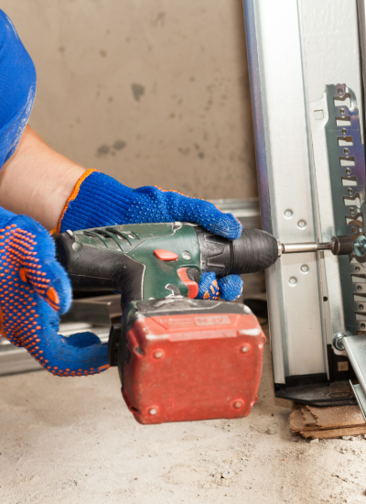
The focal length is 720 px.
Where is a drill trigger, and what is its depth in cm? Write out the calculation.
Location: (188, 280)
Opposite edges: (183, 268), (196, 296)
Size in the image = √((196 − 183)² + (296 − 268)²) = 31 px
Real size ≈ 2.7 cm
Depth = focal length × real size ÷ size in the image = 720 × 2.7 ÷ 31 = 62.7 cm
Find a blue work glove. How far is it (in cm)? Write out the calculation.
Location: (149, 208)
Opposite edges: (74, 188), (241, 279)
Size in the image = √((241 − 74)² + (279 − 188)²) = 190 px
Real size ≈ 18.6 cm
Depth = focal length × real size ÷ size in the image = 720 × 18.6 ÷ 190 = 70.5 cm
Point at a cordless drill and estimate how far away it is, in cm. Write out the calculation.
Location: (177, 323)
Opposite edges: (109, 227), (252, 406)
Size in the image = √((252 − 109)² + (406 − 227)²) = 229 px
Real size ≈ 17.0 cm
Depth = focal length × real size ÷ size in the image = 720 × 17.0 ÷ 229 = 53.4 cm
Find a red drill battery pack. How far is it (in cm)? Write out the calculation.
Location: (190, 361)
Opposite edges: (119, 367), (262, 352)
Size in the image = √((262 − 119)² + (367 − 352)²) = 144 px
Real size ≈ 10.4 cm
Depth = focal length × real size ÷ size in the image = 720 × 10.4 ÷ 144 = 52.0 cm
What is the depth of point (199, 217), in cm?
67.0
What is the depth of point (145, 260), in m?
0.622
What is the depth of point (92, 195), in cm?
71.7
